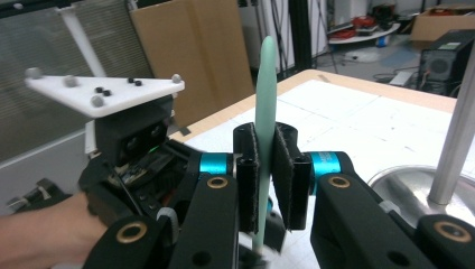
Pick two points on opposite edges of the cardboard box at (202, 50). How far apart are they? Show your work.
Physical span ≈ 75.3 cm
Edges: (152, 71), (242, 35)
Span in pixels = sqrt((242 - 152)^2 + (71 - 35)^2) = 97 px
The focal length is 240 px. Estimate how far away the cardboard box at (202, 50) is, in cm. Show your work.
Depth = focal length * physical span / span in pixels = 240 * 75.3 / 97 = 186.3 cm
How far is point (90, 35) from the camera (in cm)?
204.1
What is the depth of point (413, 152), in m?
0.358
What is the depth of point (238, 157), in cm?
8.4
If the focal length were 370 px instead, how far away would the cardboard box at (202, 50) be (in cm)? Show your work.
Depth = focal length * physical span / span in pixels = 370 * 75.3 / 97 = 287.2 cm
